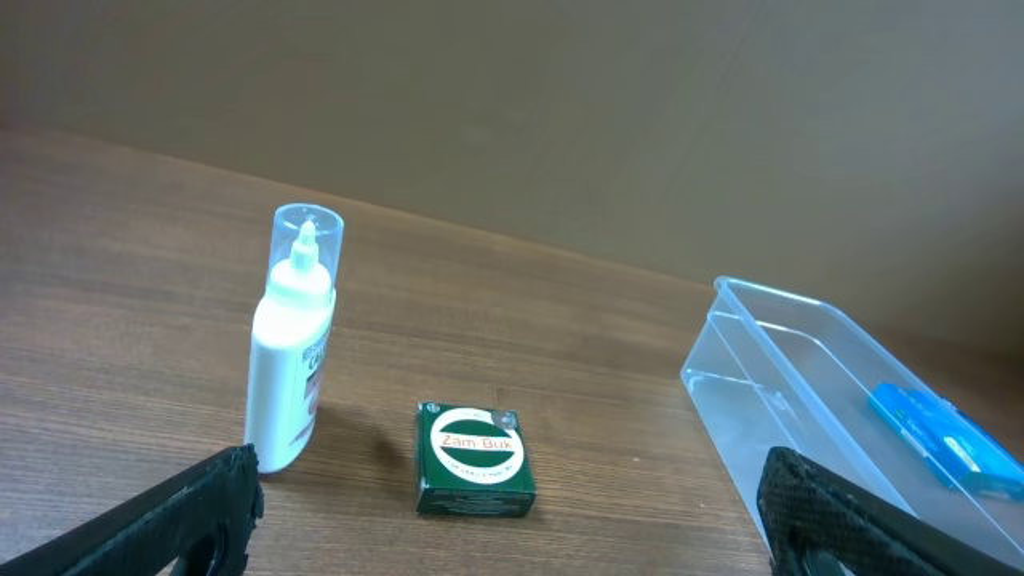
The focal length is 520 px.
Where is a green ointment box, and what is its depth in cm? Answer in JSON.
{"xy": [474, 472], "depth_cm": 28.3}
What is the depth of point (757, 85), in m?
0.565
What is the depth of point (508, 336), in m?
0.452
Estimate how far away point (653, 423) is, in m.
0.408
